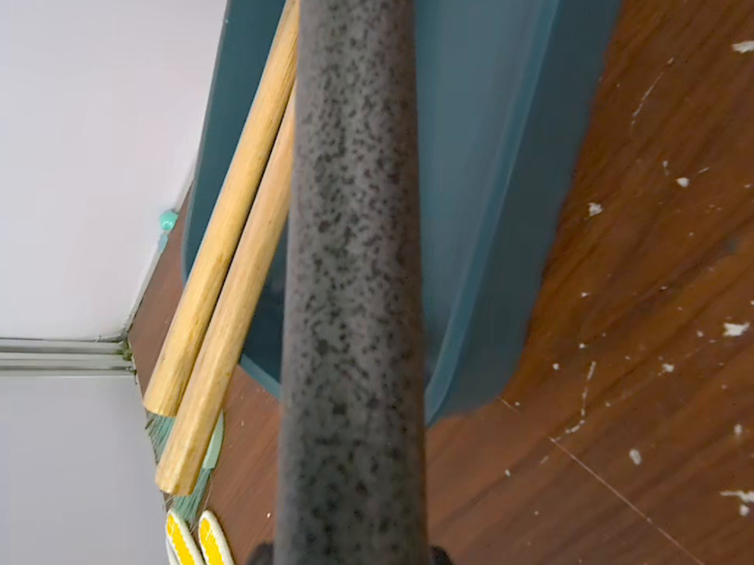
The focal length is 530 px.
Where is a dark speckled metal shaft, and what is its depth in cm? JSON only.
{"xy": [349, 547], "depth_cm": 6.2}
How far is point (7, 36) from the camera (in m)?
0.43
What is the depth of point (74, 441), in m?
0.59
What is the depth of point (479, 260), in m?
0.18
